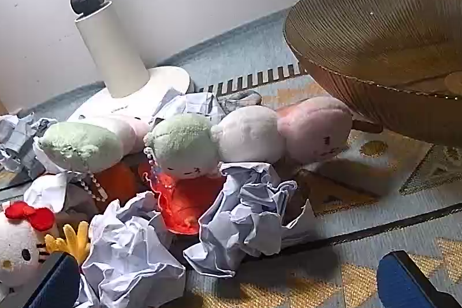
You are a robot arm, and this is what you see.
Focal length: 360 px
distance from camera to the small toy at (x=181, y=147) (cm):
17.9
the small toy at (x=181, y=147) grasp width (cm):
3.6
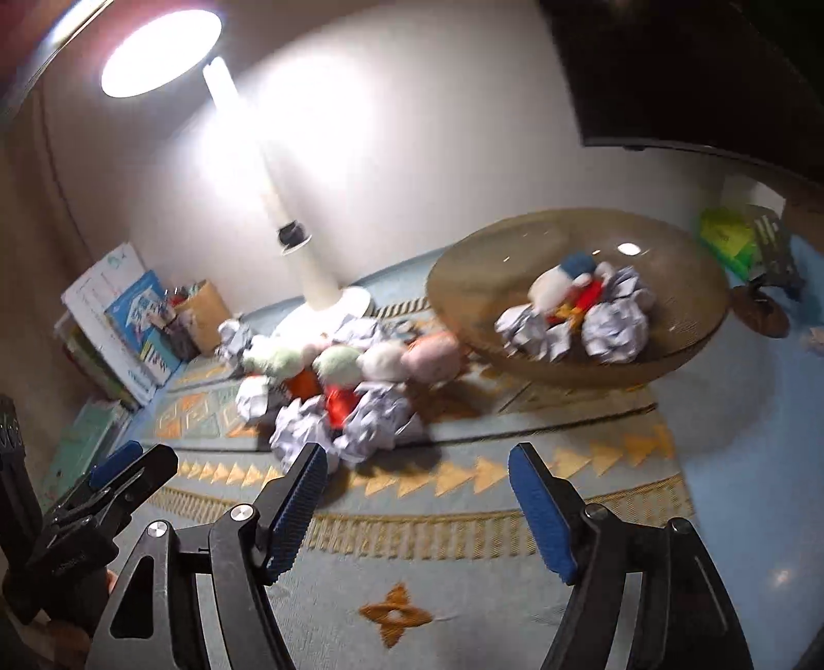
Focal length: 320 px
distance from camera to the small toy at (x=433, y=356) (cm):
22.1
